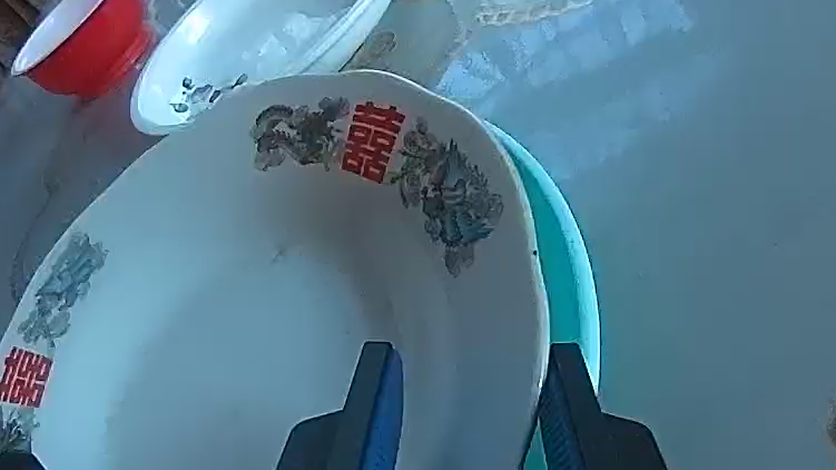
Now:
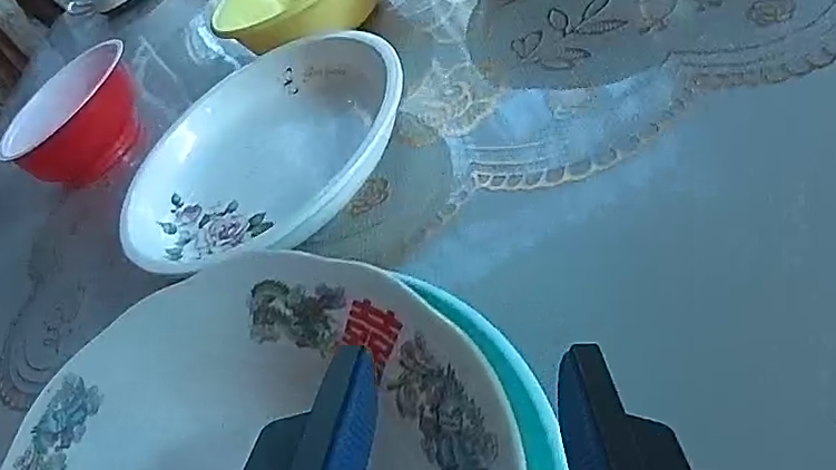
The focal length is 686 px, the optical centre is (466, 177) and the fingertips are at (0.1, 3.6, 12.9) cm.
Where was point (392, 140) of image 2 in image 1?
out of view
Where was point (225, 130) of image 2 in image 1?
[235, 17]
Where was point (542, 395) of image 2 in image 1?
[545, 177]
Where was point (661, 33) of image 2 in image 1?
out of view
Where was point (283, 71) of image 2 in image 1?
out of view
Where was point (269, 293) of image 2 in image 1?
[274, 118]
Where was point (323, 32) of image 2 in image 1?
out of view
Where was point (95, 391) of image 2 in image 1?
[99, 246]
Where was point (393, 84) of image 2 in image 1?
out of view
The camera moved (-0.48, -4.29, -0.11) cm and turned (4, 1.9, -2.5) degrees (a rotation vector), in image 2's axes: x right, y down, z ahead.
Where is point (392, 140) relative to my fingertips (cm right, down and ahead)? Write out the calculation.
In image 1: out of view, so can't triangulate
Estimated depth ≈ 30.2 cm
Right of the camera = (x - centre x) · depth / focal length = (392 - 466) · 30.2 / 686 = -3.3 cm
Down from the camera = (y - centre y) · depth / focal length = (140 - 177) · 30.2 / 686 = -1.6 cm
From the fingertips = (right, down, depth) - fingertips = (-3.3, -1.6, 30.2) - (0.1, 3.6, 12.9) = (-3.4, -5.2, 17.3) cm
Would closing now pinch that exact spot? no
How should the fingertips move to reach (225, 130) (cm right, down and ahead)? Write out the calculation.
In image 1: (235, 17)
Lens distortion: too large to triangulate
Estimated depth ≈ 35.0 cm
Right of the camera ≈ -12.9 cm
Down from the camera ≈ -2.5 cm
From the fingertips = (right, down, depth) - fingertips = (-12.9, -2.5, 35.0) - (0.1, 3.6, 12.9) = (-13.0, -6.1, 22.1) cm
Would closing now pinch that exact spot? no
